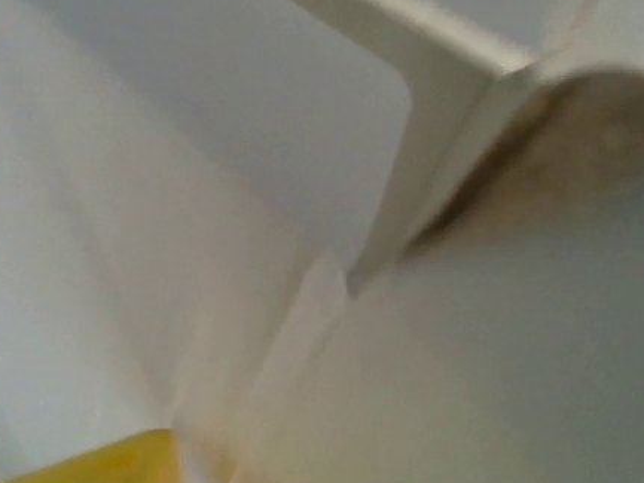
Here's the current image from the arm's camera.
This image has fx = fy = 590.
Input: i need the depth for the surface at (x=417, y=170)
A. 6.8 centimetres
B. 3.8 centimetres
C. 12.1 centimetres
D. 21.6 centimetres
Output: C
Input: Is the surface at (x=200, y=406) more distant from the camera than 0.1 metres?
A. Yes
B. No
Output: A
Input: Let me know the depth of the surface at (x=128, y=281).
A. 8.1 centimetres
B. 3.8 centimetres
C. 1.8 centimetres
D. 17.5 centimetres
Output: D
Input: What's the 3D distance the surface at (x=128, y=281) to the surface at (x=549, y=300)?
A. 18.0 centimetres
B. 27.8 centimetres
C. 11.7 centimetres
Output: C
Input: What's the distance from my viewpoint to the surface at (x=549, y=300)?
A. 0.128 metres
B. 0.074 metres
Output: A
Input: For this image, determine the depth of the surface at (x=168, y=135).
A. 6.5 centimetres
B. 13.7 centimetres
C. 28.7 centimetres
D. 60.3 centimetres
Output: B
